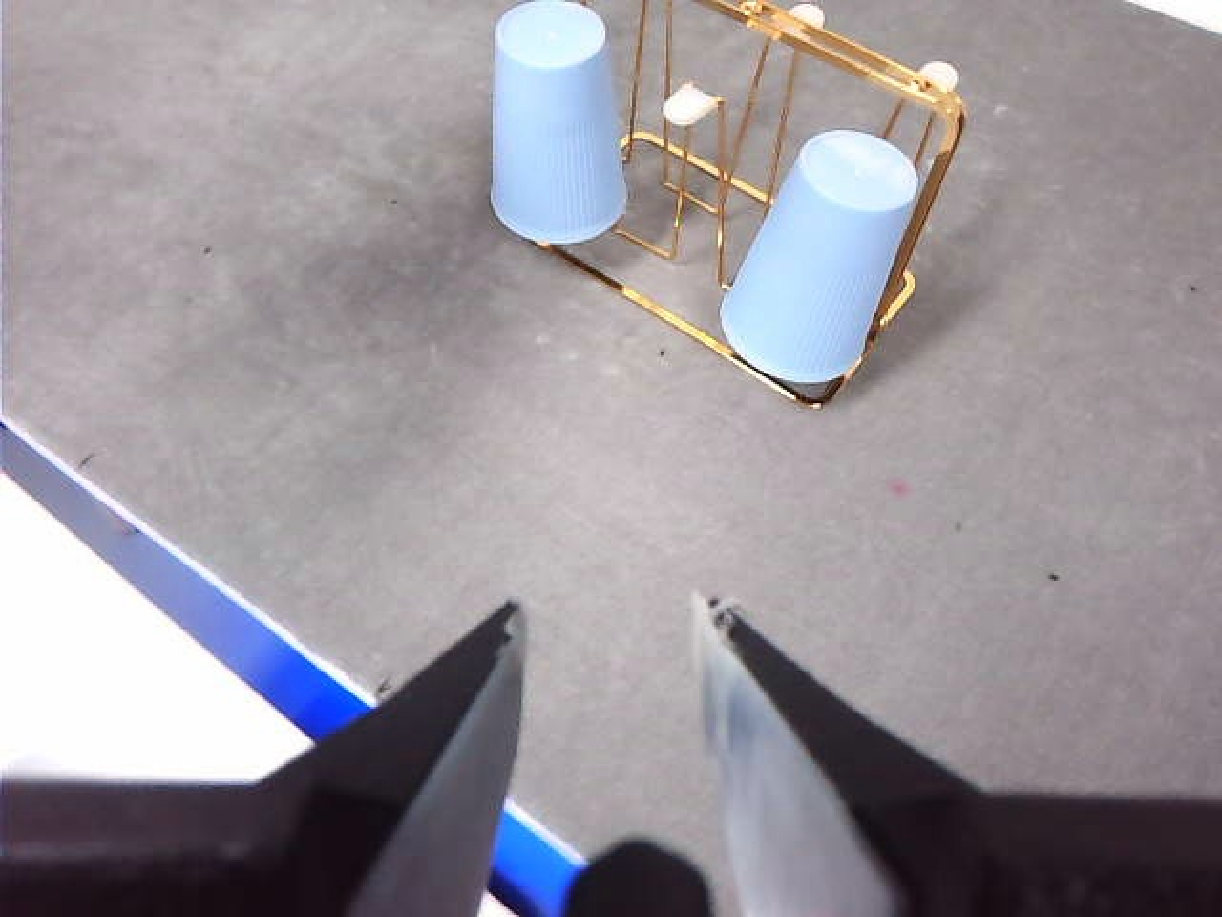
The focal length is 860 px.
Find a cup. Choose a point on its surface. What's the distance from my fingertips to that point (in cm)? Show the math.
Where the fingertips would meet: at (625, 621), depth ≈ 13.4 cm
Cup: at (558, 170), depth ≈ 46.3 cm
Forward = object depth - fingertip depth = 46.3 - 13.4 = 32.9 cm
Right of the fingertips ≈ -3.6 cm
Down from the fingertips ≈ -17.9 cm
Straight-line distance = sqrt(forward^2 + right^2 + down^2) = sqrt(32.9^2 + (-3.6)^2 + (-17.9)^2) = 37.6 cm
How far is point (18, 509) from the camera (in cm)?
45.5
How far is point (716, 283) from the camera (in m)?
0.547
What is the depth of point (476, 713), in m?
0.096
